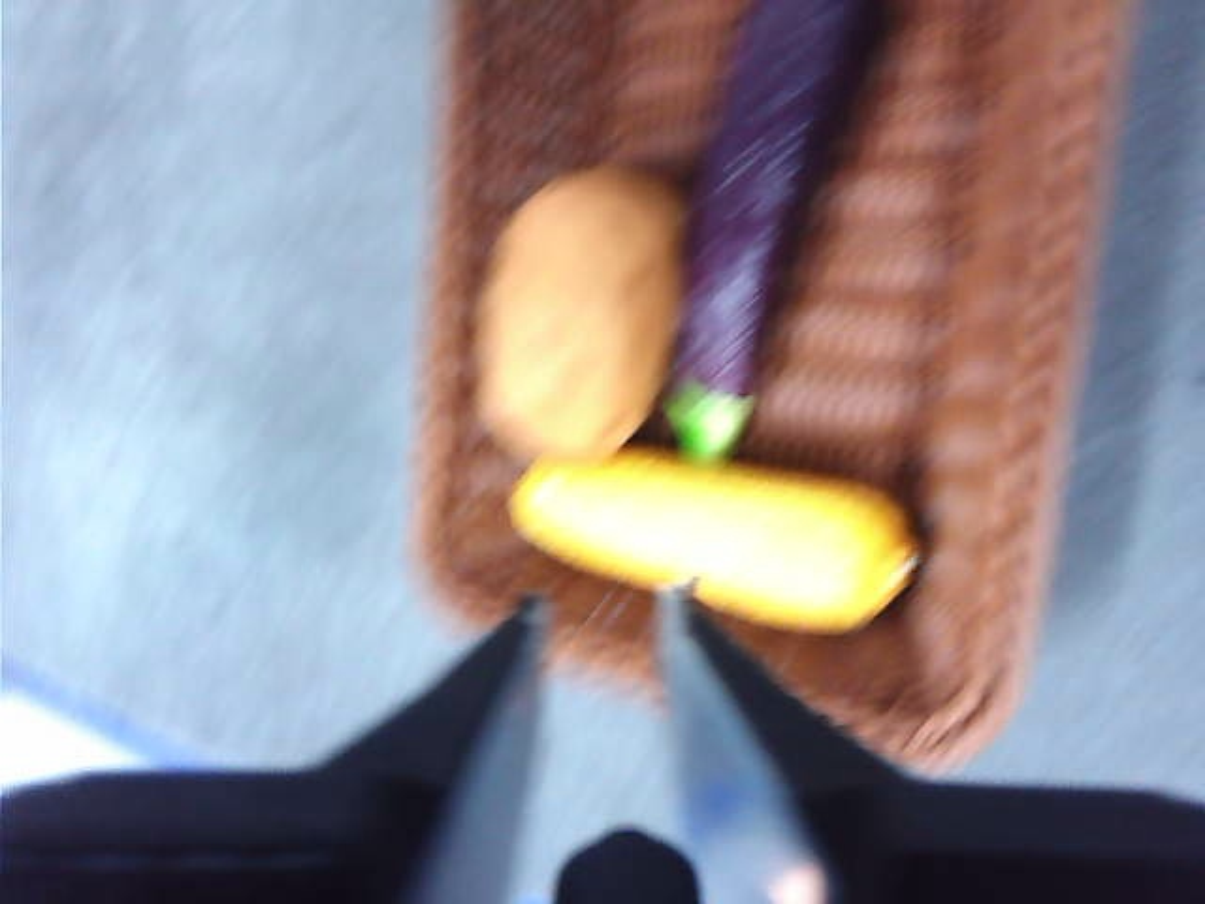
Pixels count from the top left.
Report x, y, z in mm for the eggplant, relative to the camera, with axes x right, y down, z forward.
[42, -73, 259]
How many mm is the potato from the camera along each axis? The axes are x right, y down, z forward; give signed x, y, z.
[-13, -41, 255]
